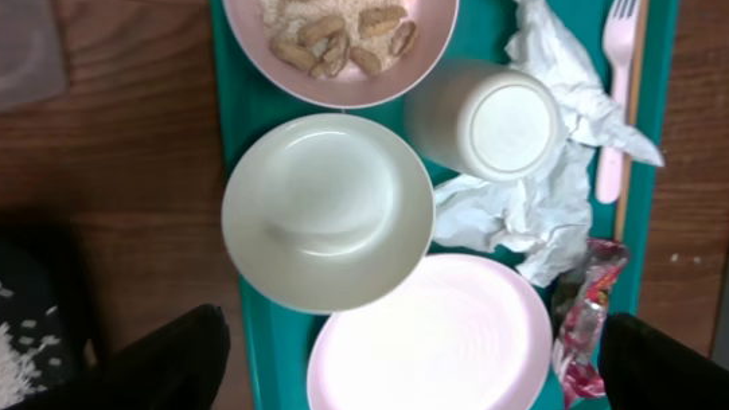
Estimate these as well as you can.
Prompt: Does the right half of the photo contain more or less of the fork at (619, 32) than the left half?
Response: more

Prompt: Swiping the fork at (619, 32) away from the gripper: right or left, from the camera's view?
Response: right

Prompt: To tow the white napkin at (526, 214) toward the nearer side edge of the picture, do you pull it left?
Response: no

